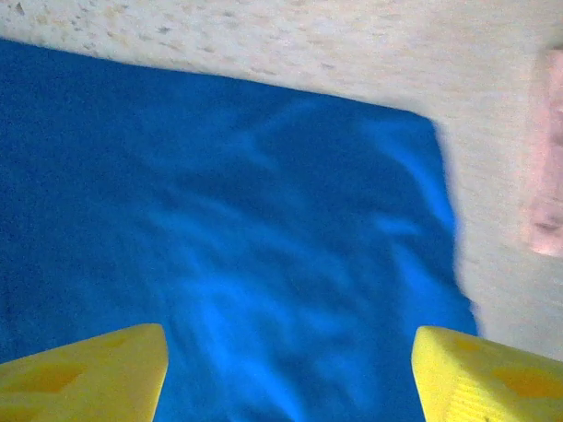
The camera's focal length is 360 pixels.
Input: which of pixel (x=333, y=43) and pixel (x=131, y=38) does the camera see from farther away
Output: pixel (x=333, y=43)
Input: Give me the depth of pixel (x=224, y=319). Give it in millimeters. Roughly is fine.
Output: roughly 212 mm
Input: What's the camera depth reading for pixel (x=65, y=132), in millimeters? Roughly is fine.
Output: roughly 161 mm
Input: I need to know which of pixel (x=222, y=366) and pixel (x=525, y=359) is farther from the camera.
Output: pixel (x=222, y=366)
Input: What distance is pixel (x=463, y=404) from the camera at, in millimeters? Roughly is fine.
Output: roughly 67 mm
